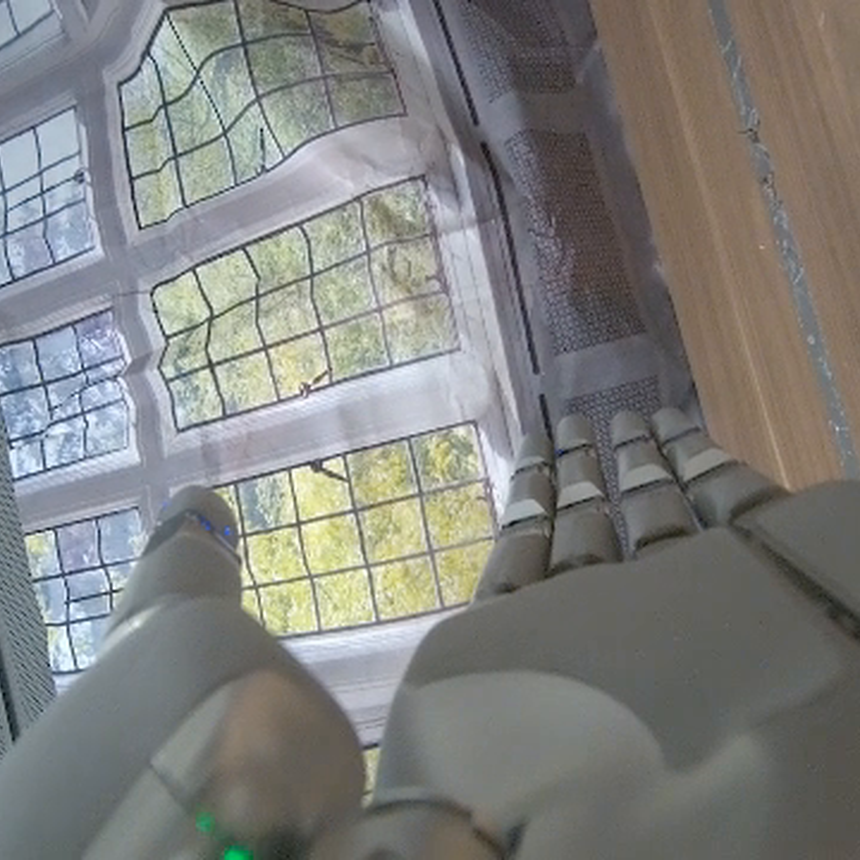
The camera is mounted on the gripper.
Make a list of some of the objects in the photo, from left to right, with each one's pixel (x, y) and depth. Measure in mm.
leaded glass window: [80, 569], 642 mm
leaded glass window: [220, 94], 551 mm
leaded glass window: [357, 287], 532 mm
leaded glass window: [402, 529], 538 mm
grey perforated panel: [514, 44], 547 mm
grey perforated panel: [584, 285], 521 mm
grey perforated panel: [643, 397], 532 mm

